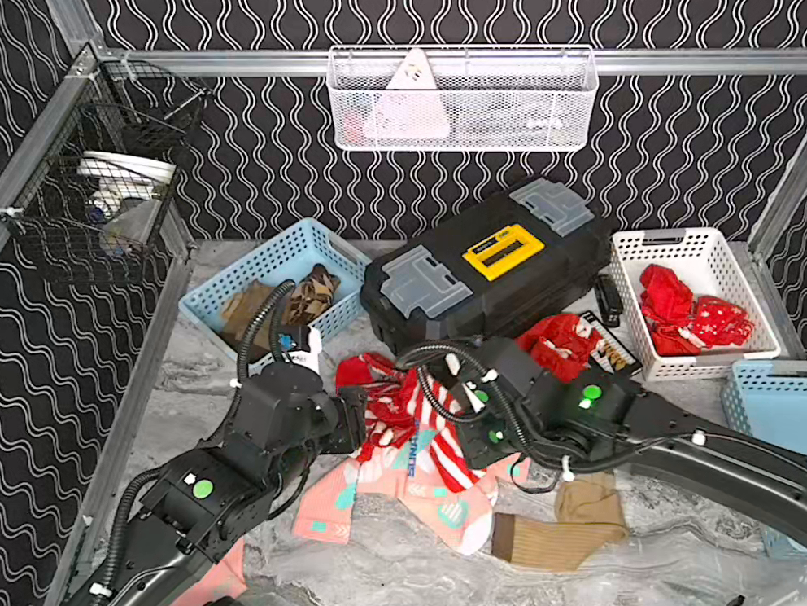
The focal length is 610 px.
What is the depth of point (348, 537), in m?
0.86
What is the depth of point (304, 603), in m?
0.82
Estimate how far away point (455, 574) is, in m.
0.84
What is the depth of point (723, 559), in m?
0.85
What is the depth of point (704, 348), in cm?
103.3
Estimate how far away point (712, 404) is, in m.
1.00
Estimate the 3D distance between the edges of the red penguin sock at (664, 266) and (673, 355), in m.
0.16
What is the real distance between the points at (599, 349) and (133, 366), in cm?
82.8
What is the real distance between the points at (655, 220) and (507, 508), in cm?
66.7
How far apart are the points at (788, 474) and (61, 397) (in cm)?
91.2
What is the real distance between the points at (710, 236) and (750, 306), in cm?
17.2
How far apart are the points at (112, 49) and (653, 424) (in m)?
0.95
